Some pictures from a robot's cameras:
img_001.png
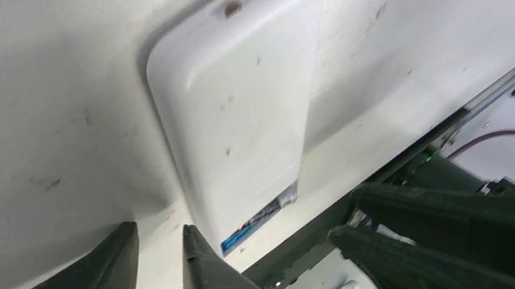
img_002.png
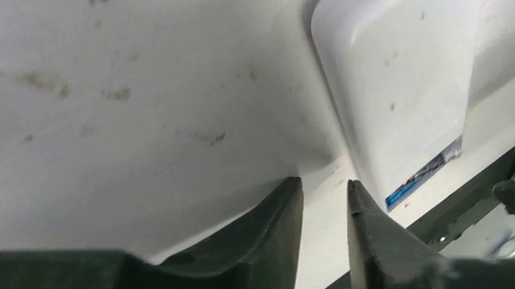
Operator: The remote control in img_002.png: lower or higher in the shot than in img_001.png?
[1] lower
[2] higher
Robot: 2
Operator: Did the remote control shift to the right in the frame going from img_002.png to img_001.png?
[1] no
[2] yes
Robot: 1
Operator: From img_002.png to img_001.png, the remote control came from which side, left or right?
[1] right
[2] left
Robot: 1
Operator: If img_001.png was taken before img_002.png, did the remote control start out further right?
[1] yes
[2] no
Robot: 2
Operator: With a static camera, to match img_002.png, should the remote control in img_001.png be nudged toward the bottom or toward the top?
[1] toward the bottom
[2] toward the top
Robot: 2
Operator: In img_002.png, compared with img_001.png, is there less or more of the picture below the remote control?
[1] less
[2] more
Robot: 2
